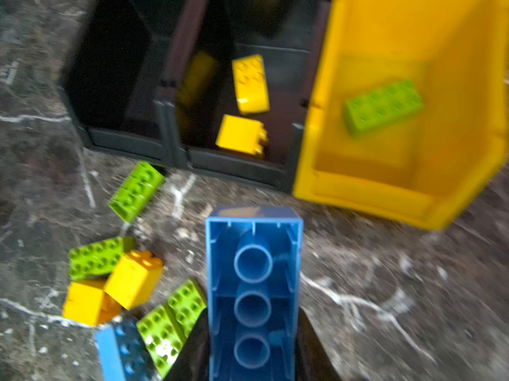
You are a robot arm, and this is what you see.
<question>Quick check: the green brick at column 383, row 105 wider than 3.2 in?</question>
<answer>no</answer>
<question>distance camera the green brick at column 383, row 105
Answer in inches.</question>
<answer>8.0 in</answer>
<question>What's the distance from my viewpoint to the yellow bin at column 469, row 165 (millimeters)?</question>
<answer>151 mm</answer>
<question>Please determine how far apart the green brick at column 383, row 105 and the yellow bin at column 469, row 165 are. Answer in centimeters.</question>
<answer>8.5 cm</answer>
